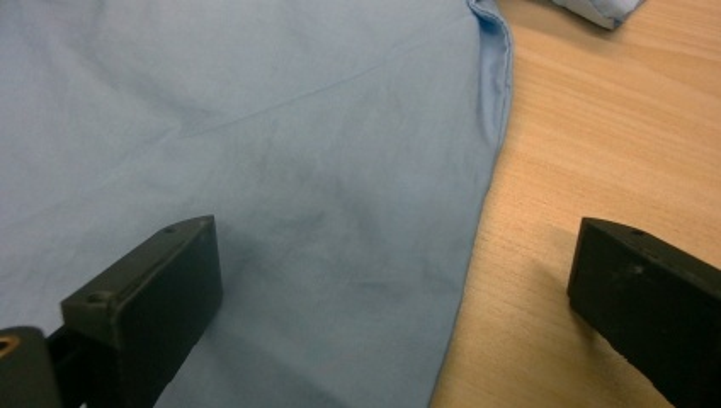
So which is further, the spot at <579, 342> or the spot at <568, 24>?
the spot at <568, 24>

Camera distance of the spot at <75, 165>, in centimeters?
11.3 cm

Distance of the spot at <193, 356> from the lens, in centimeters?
8.7 cm

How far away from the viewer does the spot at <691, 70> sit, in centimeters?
13.0 cm

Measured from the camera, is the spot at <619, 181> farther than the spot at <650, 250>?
yep

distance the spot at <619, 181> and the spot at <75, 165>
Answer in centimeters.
16.5 cm

